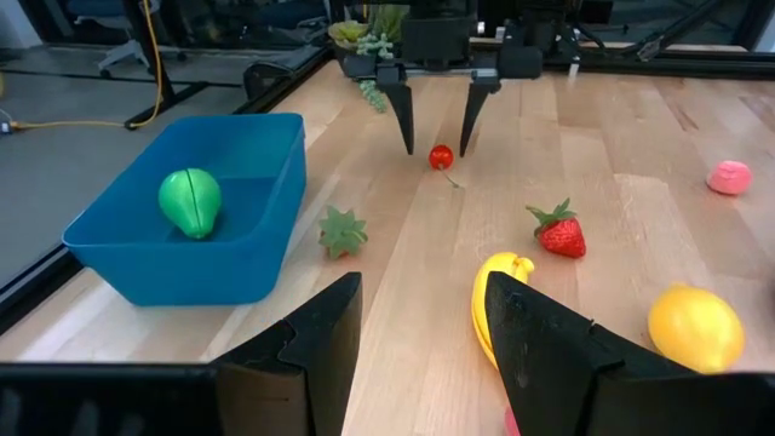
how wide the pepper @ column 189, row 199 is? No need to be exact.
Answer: 5 centimeters
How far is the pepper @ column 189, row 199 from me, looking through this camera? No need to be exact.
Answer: 32 centimeters
